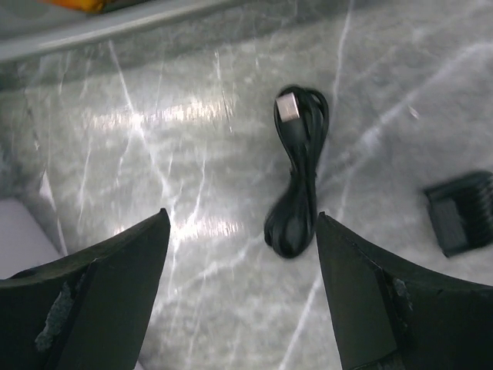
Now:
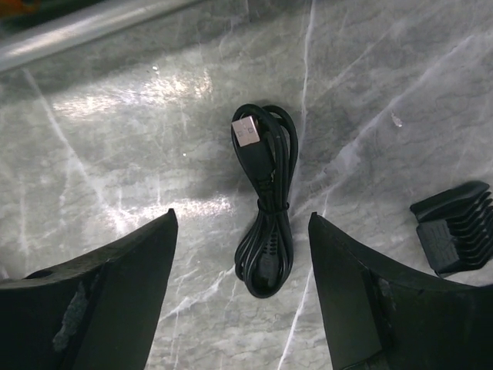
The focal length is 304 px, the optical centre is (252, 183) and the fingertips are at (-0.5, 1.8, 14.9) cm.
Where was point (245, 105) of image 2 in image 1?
[288, 85]
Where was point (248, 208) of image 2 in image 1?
[280, 180]
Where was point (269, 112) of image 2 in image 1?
[308, 92]
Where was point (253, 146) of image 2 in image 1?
[292, 119]
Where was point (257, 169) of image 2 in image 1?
[294, 139]
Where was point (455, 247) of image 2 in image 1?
[462, 228]
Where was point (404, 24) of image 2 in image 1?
[422, 32]
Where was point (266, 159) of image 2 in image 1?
[302, 133]
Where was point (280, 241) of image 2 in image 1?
[307, 207]
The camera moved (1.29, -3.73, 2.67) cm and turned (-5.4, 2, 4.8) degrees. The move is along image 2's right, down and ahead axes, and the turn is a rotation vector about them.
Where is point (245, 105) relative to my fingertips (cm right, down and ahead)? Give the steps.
In image 1: (288, 85)
Lens distortion: small
Without the rotation = (288, 85) rotated by (5.4, -2, -4.8) degrees = (269, 50)
Parallax in y = 50 - 105 = -55 px
Pixels from centre = 50 - 183 = -133 px
Depth = (focal length × move down - pixels from centre × move ahead) / parallax = (304 × (-3.73) - (-133) × 2.67) / (-55) = (-1133.92 - (-355.11)) / (-55) = -778.81 / (-55) = 14.2 cm
Right of the camera = (x - centre x) × depth / focal length = (245 - 252) × 14.2 / 304 = -0.3 cm
Down from the camera = (y - centre y) × depth / focal length = (105 - 183) × 14.2 / 304 = -3.6 cm
Offset = (right, down, depth) - fingertips = (-0.3, -3.6, 14.2) - (-0.5, 1.8, 14.9) = (0.2, -5.4, -0.7) cm
Between the fingers? no
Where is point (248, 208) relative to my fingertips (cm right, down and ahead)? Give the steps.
In image 1: (280, 180)
Lens distortion: small
Without the rotation = (280, 180) rotated by (5.4, -2, -4.8) degrees = (268, 149)
Parallax in y = 149 - 208 = -59 px
Pixels from centre = 149 - 183 = -34 px
Depth = (focal length × move down - pixels from centre × move ahead) / parallax = (304 × (-3.73) - (-34) × 2.67) / (-59) = (-1133.92 - (-90.78)) / (-59) = -1043.14 / (-59) = 17.7 cm
Right of the camera = (x - centre x) × depth / focal length = (248 - 252) × 17.7 / 304 = -0.2 cm
Down from the camera = (y - centre y) × depth / focal length = (208 - 183) × 17.7 / 304 = 1.5 cm
Offset = (right, down, depth) - fingertips = (-0.2, 1.5, 17.7) - (-0.5, 1.8, 14.9) = (0.3, -0.3, 2.8) cm
Between the fingers? no
